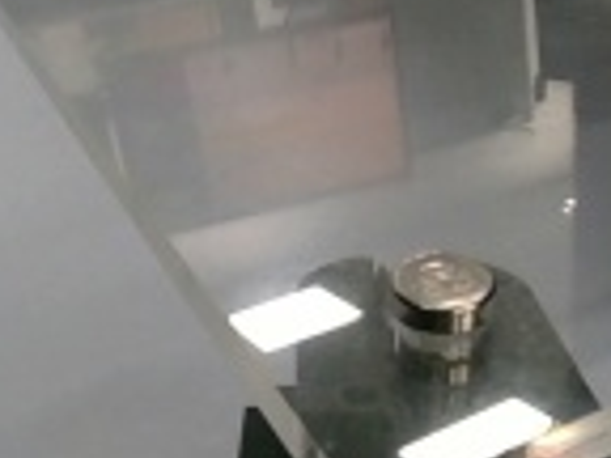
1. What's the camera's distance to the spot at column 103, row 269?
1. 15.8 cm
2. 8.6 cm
1
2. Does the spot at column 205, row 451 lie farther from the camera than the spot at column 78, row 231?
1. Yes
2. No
2
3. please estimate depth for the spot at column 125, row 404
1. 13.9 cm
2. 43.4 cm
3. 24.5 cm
1
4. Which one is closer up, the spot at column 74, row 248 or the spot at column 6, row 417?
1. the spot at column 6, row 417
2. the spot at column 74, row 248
1
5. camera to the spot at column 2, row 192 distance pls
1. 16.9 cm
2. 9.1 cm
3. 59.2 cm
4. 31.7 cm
1
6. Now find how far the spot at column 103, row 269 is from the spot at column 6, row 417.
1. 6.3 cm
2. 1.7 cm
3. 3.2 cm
3
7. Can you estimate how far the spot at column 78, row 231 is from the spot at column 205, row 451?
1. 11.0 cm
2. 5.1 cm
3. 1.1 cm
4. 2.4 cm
2
